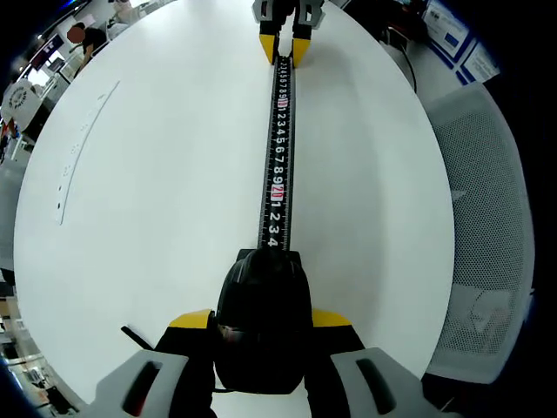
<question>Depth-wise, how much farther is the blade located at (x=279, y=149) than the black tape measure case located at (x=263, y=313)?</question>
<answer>~7.5 cm.</answer>
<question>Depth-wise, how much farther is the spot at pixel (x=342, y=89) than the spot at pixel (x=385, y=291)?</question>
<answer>~3.8 cm.</answer>
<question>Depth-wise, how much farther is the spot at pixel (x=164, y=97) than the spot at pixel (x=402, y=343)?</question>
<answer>~5.4 cm.</answer>
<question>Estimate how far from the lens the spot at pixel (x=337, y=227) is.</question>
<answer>~15.4 cm.</answer>
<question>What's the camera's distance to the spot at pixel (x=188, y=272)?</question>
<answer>~15.0 cm.</answer>
